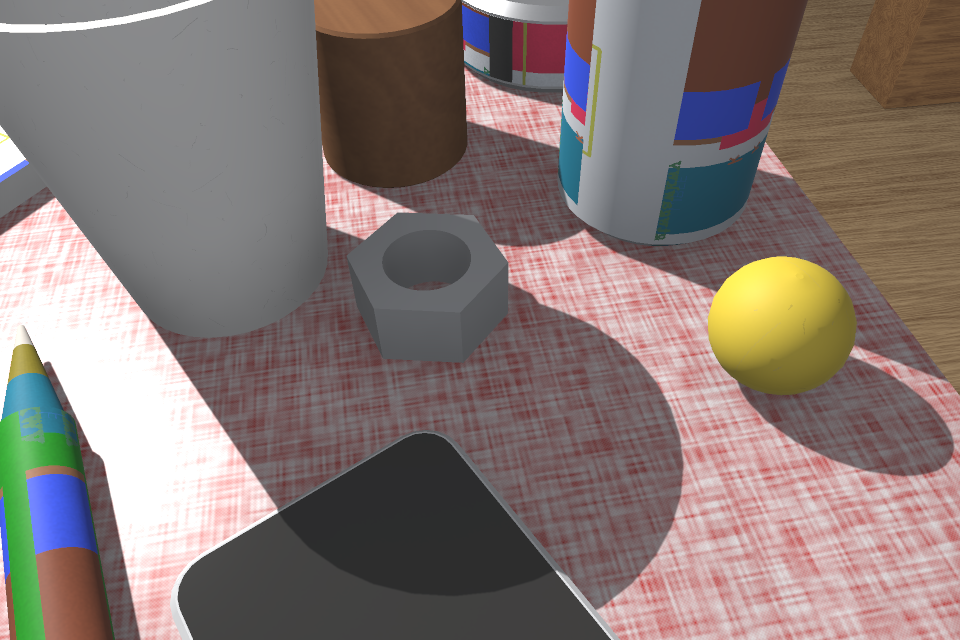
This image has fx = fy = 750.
> Tell me if the cylinder at pixel (391, 89) is nearer to the camera than 0.4 m.
A: No
B: Yes
B
> At what distance from the camera does the nut at pixel (429, 259) appear?
A: 0.22 m
B: 0.14 m
A
> Calculate the distance from the cylinder at pixel (391, 89) to the point at (358, 30). Use m. Roughly is fine.
0.02 m.
